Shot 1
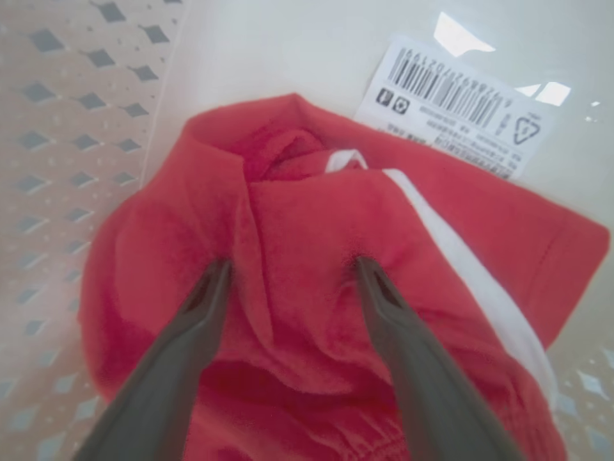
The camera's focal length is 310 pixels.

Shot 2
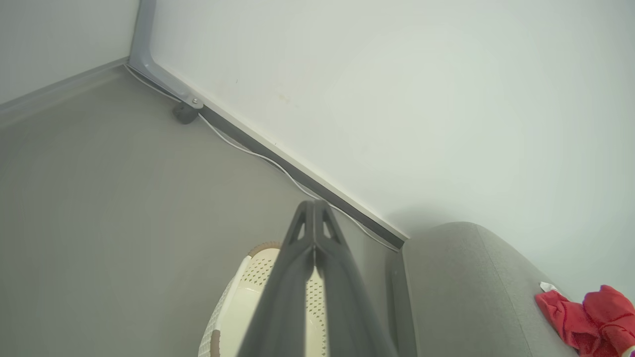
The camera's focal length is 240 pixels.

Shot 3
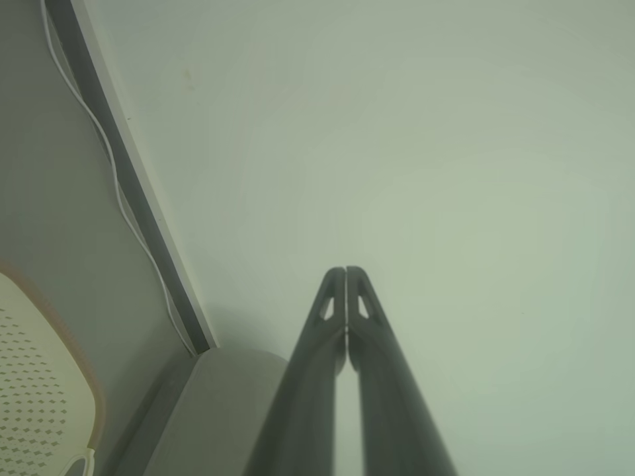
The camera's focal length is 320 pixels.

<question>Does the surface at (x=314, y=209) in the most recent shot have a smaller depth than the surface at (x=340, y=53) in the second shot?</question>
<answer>no</answer>
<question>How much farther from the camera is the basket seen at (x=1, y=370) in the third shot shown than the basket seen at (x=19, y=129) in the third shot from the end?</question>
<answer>0.334 meters</answer>
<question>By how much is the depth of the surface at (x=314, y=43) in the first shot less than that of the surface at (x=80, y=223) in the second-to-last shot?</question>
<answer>0.275 meters</answer>
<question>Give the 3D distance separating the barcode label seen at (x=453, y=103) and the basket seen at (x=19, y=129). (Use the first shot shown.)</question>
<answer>0.167 meters</answer>
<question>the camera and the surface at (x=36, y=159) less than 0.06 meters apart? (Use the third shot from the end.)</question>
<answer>no</answer>
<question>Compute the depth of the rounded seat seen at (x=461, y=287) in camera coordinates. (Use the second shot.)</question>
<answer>0.565 meters</answer>
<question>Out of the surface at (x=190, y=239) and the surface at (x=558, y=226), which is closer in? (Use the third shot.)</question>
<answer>the surface at (x=558, y=226)</answer>
